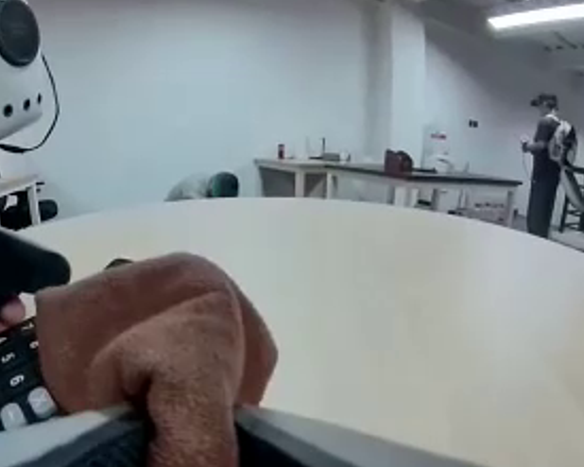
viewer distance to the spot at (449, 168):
2278 millimetres
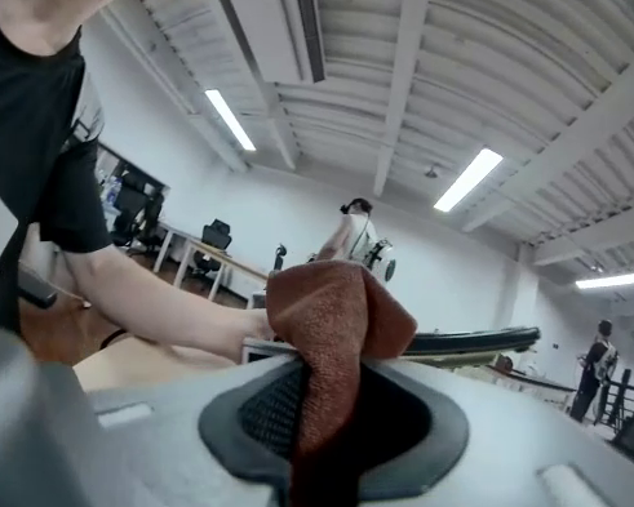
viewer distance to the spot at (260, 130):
3390 millimetres
